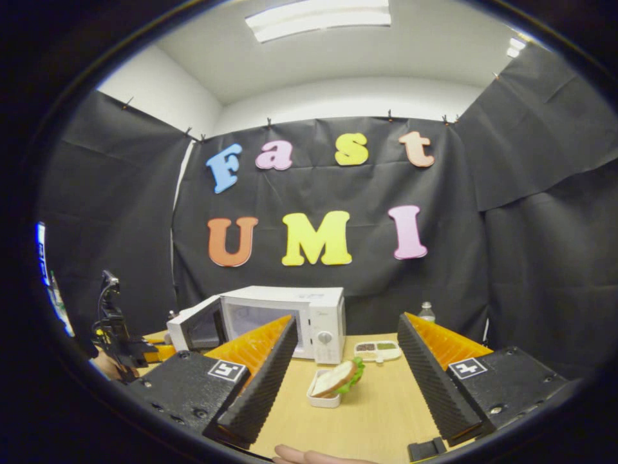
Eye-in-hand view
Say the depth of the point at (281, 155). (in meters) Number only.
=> 1.167
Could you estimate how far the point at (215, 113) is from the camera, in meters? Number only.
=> 1.691
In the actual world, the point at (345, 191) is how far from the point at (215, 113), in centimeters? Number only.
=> 182.4
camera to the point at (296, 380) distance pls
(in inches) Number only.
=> 16.6
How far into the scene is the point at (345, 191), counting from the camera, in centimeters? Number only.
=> 107.4
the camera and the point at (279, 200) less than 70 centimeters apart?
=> Nope.
